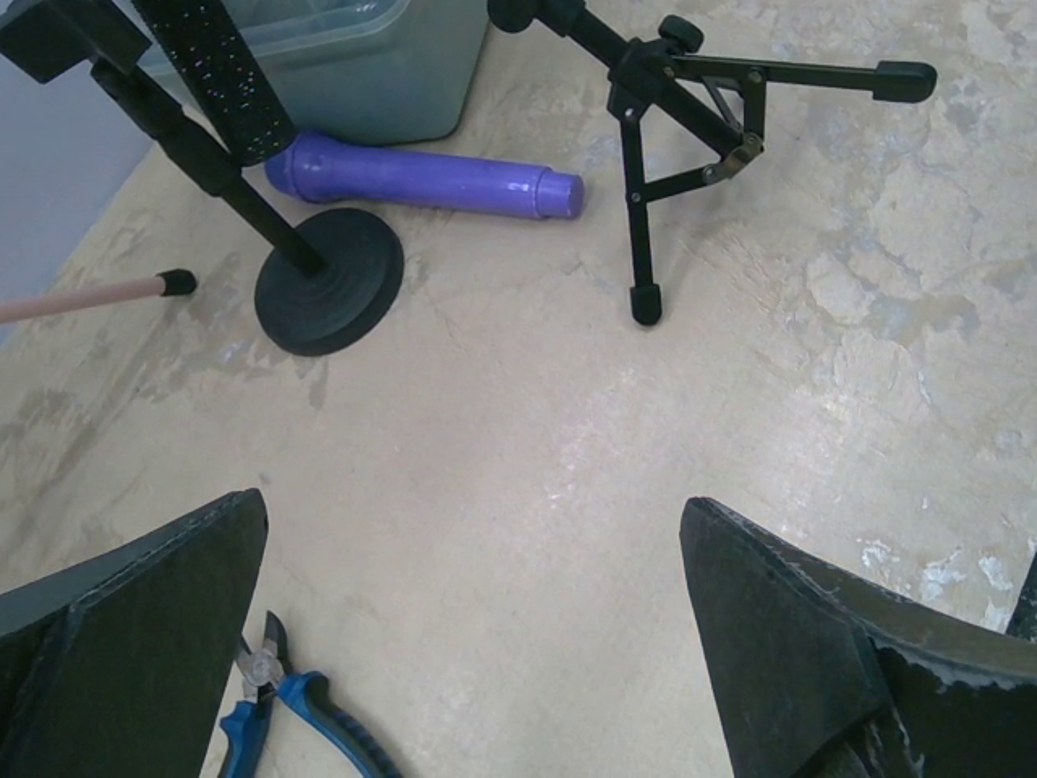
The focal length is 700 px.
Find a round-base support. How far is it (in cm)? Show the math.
Position in the image: (318, 312)
Edges: (273, 339), (386, 225)
Size in pixels = sqrt((386 - 273)**2 + (339 - 225)**2) = 161 px
Real size ~ 10.6 cm
Depth = focal length * real size / size in pixels = 700 * 10.6 / 161 = 46.1 cm
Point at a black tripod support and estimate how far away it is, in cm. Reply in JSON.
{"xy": [657, 64], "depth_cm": 31.7}
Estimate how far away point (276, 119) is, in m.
0.37
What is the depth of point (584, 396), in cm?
38.0
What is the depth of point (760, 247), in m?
0.38
